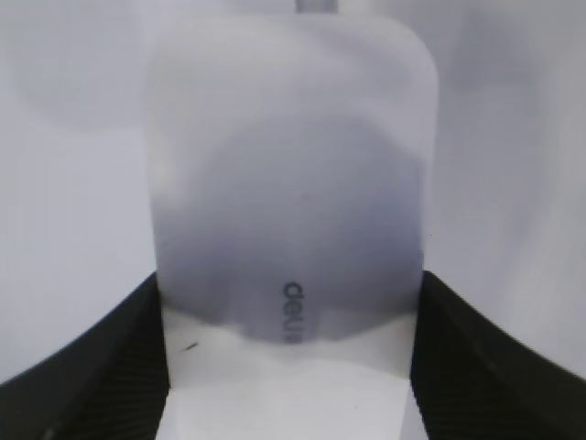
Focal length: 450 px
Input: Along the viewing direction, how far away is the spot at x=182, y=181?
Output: 95 mm
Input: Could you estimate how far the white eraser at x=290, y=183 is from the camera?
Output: 95 mm
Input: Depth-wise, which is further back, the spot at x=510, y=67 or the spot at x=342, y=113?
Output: the spot at x=510, y=67
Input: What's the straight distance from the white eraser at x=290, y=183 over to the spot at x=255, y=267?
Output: 21 mm
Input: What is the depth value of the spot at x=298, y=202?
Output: 96 mm
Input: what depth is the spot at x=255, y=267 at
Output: 100 mm
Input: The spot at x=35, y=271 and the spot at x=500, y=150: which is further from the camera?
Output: the spot at x=500, y=150
